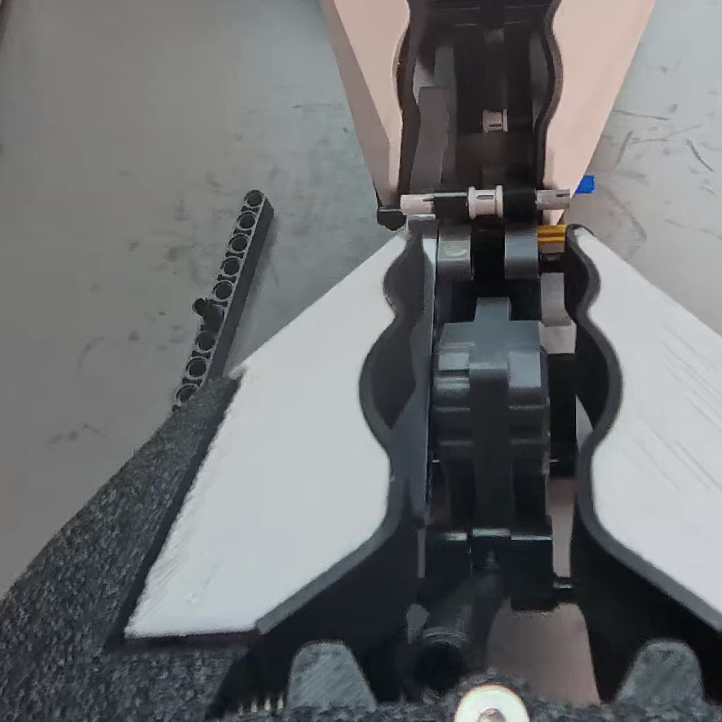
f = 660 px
camera-to-surface at (636, 61) distance:
207 mm
farther object (the surface at (445, 551) | the surface at (386, 106)):
the surface at (386, 106)
the surface at (520, 673) depth:
161 mm
the surface at (520, 673) ↔ the surface at (636, 61) distance:
194 mm
the surface at (639, 611) depth value:
68 mm
